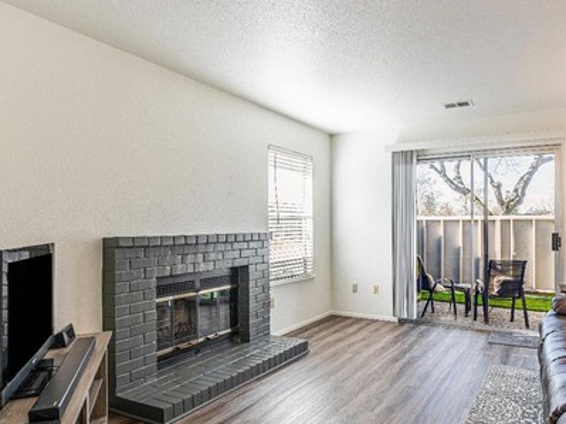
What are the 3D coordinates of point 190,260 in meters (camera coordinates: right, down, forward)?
(-0.74, 0.40, 3.54)

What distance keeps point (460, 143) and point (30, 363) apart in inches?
175

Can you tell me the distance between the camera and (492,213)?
16.3ft

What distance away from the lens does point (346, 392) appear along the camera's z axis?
3.07 metres

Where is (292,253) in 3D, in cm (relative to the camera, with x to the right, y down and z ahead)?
(14, 50, 502)

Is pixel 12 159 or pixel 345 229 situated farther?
pixel 345 229

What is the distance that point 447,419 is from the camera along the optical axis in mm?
2538

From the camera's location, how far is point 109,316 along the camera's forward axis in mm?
3059

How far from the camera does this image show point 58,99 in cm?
289

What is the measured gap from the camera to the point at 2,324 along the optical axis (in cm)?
166

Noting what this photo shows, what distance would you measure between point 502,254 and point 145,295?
15.0 ft

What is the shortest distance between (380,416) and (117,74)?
304cm

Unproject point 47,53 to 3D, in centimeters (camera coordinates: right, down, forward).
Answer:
(-143, -98, 284)

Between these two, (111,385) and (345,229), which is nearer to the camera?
(111,385)

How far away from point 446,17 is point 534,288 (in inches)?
167

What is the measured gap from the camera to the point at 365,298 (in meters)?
5.44

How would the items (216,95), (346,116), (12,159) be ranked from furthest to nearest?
(346,116) > (216,95) > (12,159)

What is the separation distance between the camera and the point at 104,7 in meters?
2.62

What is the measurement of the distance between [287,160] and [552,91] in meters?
2.88

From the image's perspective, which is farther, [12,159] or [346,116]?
[346,116]

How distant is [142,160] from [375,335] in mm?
3057

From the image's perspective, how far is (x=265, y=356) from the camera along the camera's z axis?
3.60m

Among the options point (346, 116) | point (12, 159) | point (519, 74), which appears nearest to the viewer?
point (12, 159)
